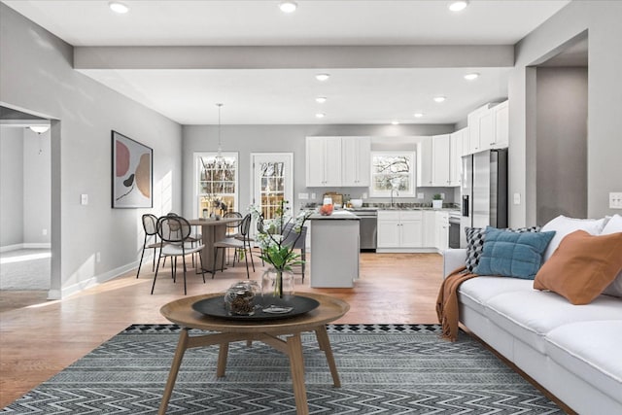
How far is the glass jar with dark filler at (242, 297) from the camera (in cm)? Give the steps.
Opposite edges: (242, 280), (242, 315)
Physical size: about 17.5 cm
Apparent size = 315 - 280 = 35 px
Focal length: about 460 px
Depth = focal length * physical size / apparent size = 460 * 17.5 / 35 = 230.0 cm
